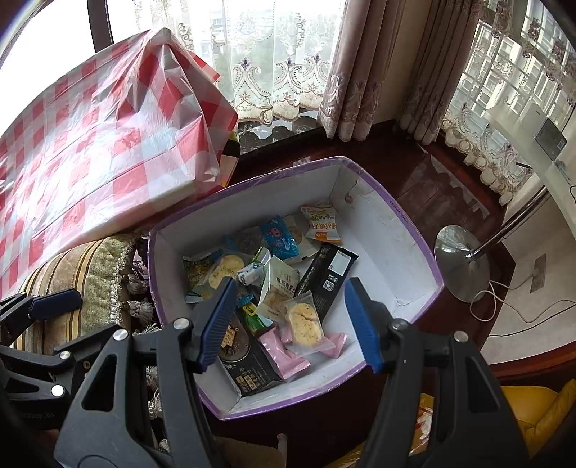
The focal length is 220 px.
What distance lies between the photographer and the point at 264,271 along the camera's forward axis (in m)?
0.303

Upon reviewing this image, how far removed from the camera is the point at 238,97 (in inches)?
36.01

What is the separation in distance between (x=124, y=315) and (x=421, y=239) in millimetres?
350

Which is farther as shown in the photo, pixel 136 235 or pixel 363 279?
pixel 363 279

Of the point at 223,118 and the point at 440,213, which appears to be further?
the point at 440,213

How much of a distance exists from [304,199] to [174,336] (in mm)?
324

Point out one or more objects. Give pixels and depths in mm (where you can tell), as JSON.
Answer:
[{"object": "table", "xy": [89, 151]}, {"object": "snacks", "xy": [285, 272], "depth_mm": 301}, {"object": "purple box", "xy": [410, 231], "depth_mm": 269}]

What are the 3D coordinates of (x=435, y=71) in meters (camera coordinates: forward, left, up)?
(0.862, -0.843, 0.900)

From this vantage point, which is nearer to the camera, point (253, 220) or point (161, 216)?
point (161, 216)

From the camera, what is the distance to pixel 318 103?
1.121 meters

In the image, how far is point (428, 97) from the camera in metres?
1.028

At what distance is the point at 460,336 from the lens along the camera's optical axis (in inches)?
2.38

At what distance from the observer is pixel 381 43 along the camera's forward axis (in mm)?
658

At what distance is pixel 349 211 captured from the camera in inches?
14.75

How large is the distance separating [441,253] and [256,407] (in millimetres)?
1059

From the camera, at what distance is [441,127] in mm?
1216

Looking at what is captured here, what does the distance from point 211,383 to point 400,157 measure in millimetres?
1603

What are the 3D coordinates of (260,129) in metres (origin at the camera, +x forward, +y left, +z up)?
(1.101, 0.170, 0.507)
